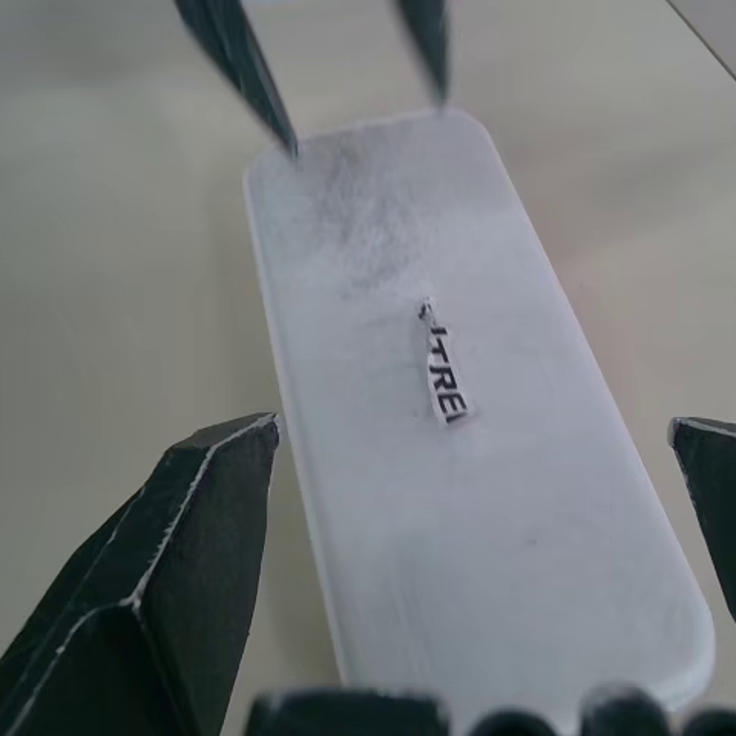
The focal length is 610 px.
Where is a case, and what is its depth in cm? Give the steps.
Pixel: (469, 506)
Opposite edges: (297, 466), (611, 396)
Size in pixels = sqrt((611 - 297)^2 + (466 - 396)^2) = 322 px
Real size ≈ 9.7 cm
Depth = focal length * real size / size in pixels = 610 * 9.7 / 322 = 18.4 cm
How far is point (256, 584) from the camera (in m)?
0.087
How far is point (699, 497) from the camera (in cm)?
9.3
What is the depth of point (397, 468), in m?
0.178
